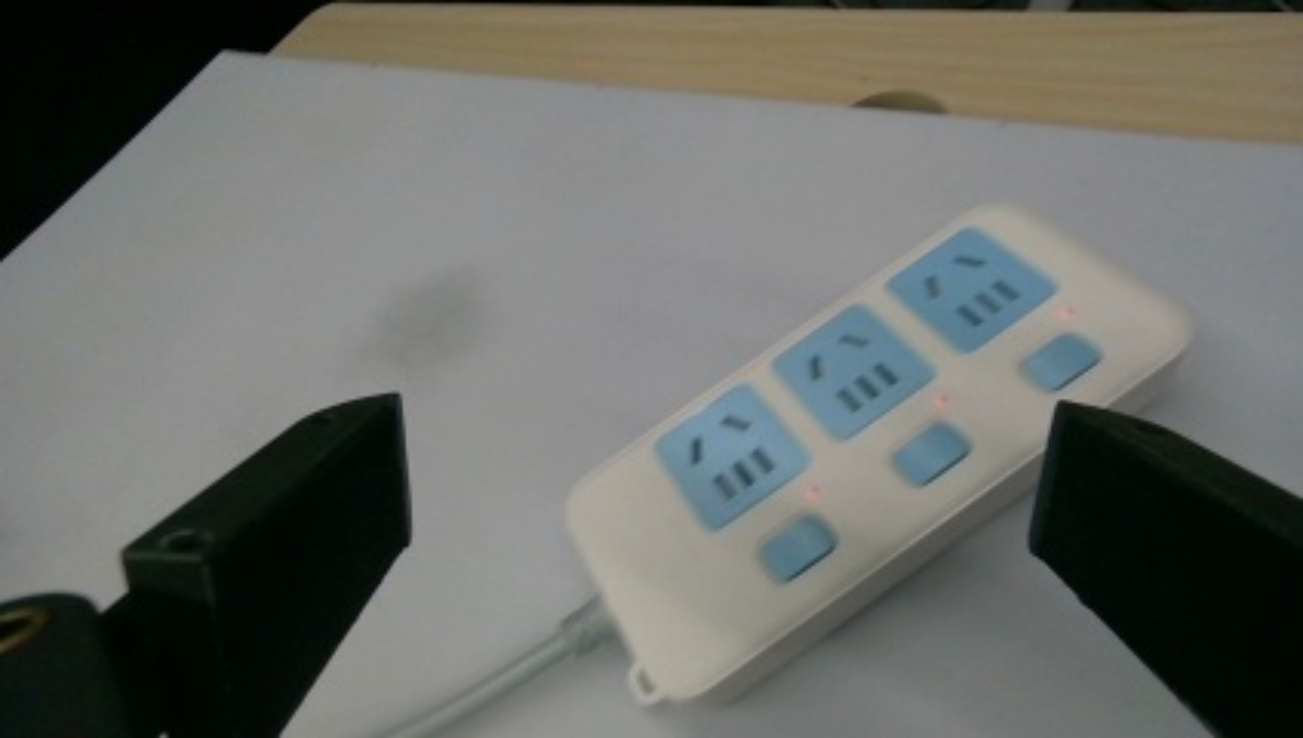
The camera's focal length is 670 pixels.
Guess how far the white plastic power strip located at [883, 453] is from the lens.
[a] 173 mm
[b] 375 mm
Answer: a
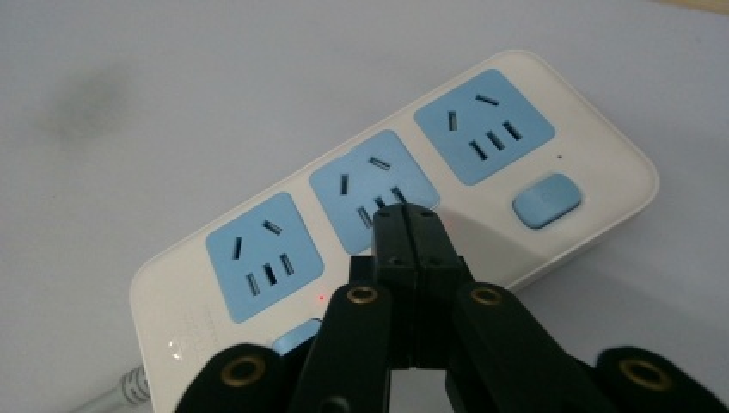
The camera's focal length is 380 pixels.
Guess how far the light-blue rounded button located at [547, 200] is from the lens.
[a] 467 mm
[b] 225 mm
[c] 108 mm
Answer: c
